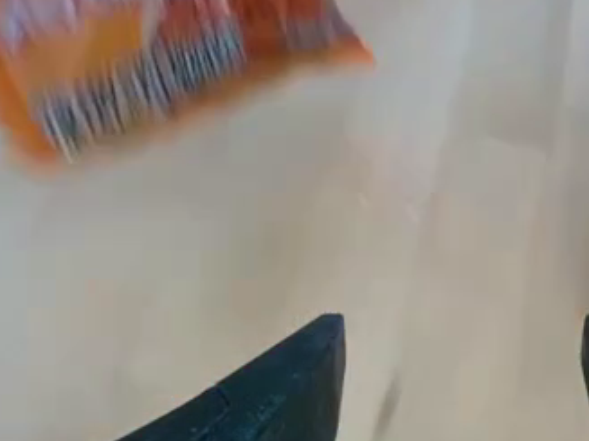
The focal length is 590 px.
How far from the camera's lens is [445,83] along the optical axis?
0.889 ft

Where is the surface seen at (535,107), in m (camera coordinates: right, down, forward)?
(0.111, -0.053, 0.255)

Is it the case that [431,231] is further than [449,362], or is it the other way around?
[431,231]

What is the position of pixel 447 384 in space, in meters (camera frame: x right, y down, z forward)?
(0.055, 0.059, 0.203)

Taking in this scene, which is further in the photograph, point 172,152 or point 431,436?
point 172,152

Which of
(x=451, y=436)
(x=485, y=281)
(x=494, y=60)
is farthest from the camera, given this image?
(x=494, y=60)

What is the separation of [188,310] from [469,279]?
0.364ft

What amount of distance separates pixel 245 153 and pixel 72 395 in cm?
11.9

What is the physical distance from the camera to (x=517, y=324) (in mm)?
208

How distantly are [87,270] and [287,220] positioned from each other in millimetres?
84

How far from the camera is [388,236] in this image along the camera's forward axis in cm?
23.8

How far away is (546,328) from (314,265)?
9.4 centimetres

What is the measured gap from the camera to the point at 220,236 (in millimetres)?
254

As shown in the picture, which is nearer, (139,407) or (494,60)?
(139,407)

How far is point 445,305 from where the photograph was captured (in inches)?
8.58

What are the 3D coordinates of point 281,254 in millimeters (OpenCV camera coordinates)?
(-4, 14, 244)

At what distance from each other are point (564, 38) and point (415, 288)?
15.3 cm

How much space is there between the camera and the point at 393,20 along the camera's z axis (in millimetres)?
297

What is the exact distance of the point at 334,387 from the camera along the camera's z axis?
96 mm

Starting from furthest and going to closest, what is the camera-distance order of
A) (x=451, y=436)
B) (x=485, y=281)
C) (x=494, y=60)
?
1. (x=494, y=60)
2. (x=485, y=281)
3. (x=451, y=436)

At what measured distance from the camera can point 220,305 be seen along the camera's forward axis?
0.781 feet

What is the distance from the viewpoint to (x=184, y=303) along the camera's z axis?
0.242 m

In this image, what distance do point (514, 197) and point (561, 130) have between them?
0.138 feet
